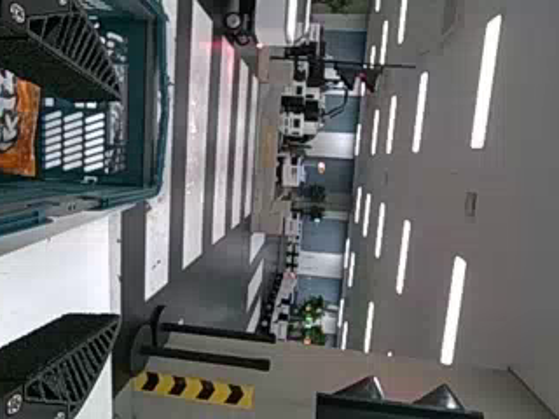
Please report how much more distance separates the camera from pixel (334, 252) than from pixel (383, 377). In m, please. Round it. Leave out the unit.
10.8

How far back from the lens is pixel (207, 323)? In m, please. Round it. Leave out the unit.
4.3

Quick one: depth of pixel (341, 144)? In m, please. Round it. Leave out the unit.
13.3

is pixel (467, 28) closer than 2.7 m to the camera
nope

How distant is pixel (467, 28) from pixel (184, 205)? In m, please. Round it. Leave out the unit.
3.9

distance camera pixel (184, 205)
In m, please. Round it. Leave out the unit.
3.2

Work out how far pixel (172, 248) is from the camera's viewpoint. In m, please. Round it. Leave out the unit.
3.0

